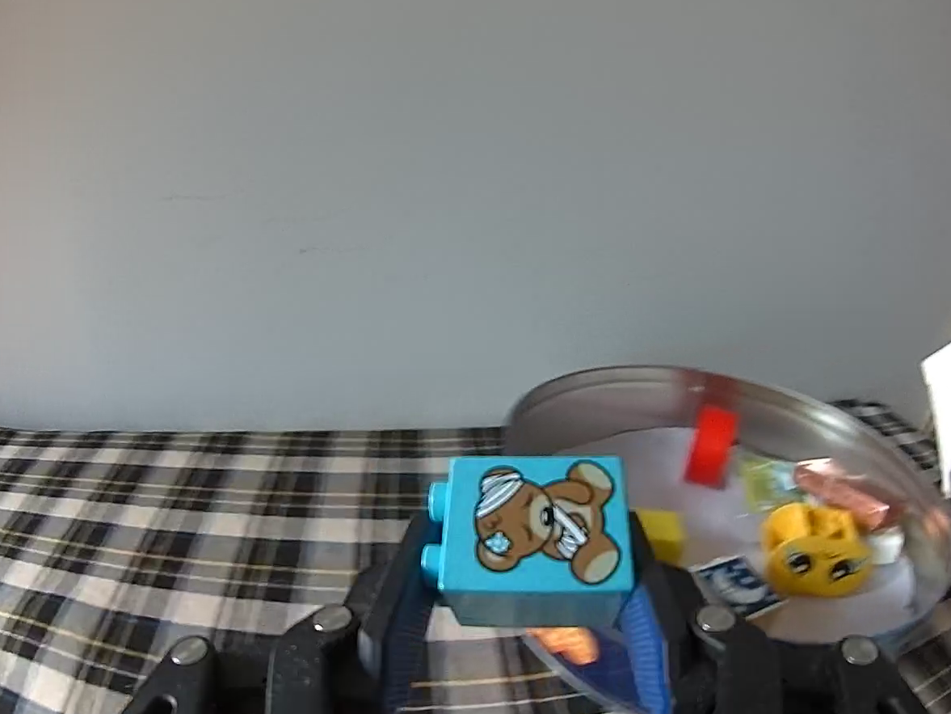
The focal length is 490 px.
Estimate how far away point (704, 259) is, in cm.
39.0
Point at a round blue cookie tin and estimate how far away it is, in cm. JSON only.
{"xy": [919, 487], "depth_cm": 22.8}
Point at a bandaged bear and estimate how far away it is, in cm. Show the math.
Location: (540, 536)
Opposite edges: (438, 542), (631, 542)
Size in pixels = 631 − 438 = 193 px
Actual size ≈ 3.8 cm
Distance = focal length × actual size ÷ size in pixels = 490 × 3.8 ÷ 193 = 9.6 cm
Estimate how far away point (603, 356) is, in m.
0.405
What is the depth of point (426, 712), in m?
0.165
